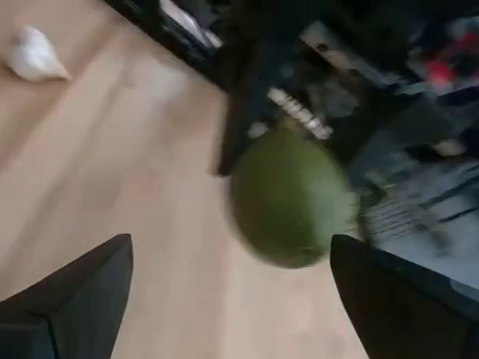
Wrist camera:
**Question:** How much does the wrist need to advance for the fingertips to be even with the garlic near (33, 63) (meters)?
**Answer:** That'd be 0.248 m.

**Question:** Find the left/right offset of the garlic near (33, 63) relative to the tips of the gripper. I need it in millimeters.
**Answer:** 171 mm to the left to line up with the garlic near (33, 63).

